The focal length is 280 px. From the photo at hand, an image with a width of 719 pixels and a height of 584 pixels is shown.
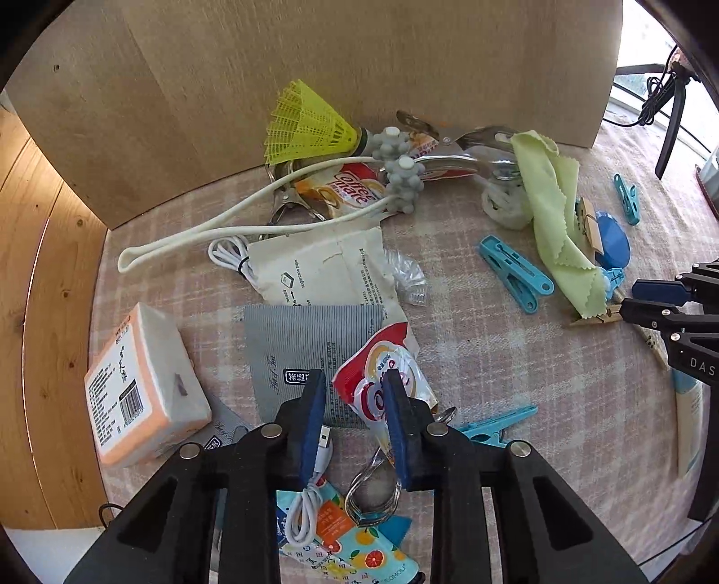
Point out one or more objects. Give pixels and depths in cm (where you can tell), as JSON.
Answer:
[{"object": "wooden board", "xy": [314, 68], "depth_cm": 12.5}, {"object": "orange tissue pack", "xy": [143, 391]}, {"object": "yellow shuttlecock", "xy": [309, 121], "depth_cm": 14.7}, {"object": "grey sachet", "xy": [309, 346], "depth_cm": 13.1}]

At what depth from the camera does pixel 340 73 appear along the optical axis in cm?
13.1

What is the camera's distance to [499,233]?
0.162 metres

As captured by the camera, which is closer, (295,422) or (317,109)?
(295,422)

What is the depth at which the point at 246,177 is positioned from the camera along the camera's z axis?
0.625 ft

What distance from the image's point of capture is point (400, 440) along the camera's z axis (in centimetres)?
7.8

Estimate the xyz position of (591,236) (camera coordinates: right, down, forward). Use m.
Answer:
(0.147, -0.041, 0.123)

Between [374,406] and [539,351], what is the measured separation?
0.365 ft

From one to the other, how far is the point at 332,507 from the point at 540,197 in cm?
21.0

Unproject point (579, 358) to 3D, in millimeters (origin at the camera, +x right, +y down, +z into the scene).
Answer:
(148, 38, 137)

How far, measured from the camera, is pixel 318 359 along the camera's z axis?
13.0 cm

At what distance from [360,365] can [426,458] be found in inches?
2.11

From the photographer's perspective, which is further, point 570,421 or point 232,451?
point 570,421

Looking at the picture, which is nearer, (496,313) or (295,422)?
(295,422)

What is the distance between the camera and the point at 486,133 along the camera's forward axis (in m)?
0.143

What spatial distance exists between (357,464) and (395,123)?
0.231 m

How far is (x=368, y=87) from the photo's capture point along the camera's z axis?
0.466 feet

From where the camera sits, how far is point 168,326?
14.7cm
